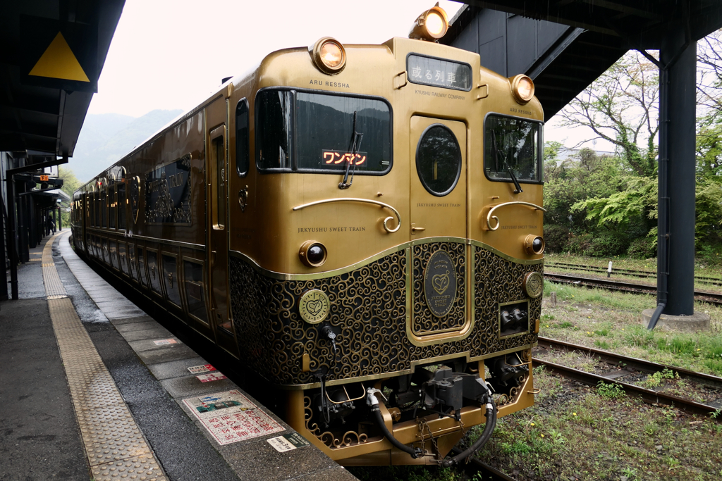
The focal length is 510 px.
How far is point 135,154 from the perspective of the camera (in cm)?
782

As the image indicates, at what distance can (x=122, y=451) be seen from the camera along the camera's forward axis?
3.14m

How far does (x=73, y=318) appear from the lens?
24.3 feet

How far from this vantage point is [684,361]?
6.80 metres

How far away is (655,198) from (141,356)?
766 inches

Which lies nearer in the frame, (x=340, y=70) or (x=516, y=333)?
(x=340, y=70)

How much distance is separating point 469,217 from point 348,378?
5.37ft

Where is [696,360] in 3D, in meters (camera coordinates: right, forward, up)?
(4.52, 6.86, -1.61)

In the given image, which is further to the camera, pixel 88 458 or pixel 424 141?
pixel 424 141

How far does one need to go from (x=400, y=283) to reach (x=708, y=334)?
672cm

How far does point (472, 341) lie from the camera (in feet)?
14.0

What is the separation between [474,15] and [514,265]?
28.7 feet

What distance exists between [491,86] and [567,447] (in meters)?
3.39

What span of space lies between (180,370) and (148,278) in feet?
9.83

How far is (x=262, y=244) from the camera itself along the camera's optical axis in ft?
11.6

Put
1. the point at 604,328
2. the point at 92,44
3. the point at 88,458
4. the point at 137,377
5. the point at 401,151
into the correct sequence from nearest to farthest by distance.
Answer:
the point at 88,458, the point at 401,151, the point at 137,377, the point at 92,44, the point at 604,328

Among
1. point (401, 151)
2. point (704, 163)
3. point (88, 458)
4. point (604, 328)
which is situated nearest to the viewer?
point (88, 458)

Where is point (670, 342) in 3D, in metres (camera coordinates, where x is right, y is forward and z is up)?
(4.57, 7.53, -1.51)

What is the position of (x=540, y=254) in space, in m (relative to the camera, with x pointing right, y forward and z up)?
(1.65, 4.68, -0.13)

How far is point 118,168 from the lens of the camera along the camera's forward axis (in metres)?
9.44

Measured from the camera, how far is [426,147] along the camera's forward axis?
4027 millimetres

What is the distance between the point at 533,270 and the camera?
4.67m

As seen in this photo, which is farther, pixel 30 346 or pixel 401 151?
pixel 30 346
